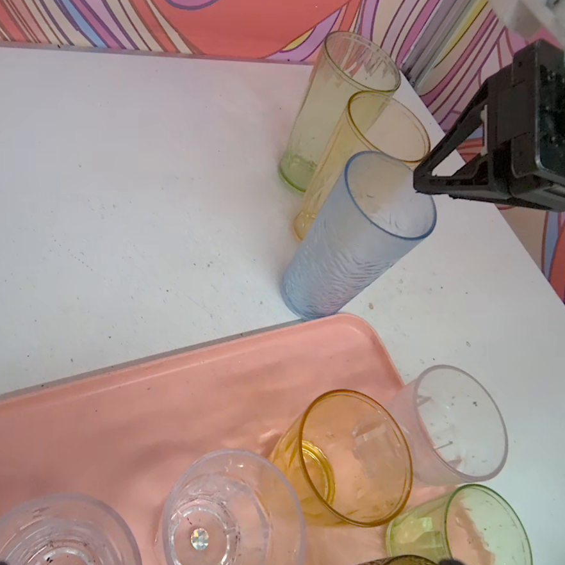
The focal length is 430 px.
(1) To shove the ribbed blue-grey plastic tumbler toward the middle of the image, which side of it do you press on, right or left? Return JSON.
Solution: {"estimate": "right"}
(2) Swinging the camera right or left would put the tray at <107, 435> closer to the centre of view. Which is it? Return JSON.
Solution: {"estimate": "left"}
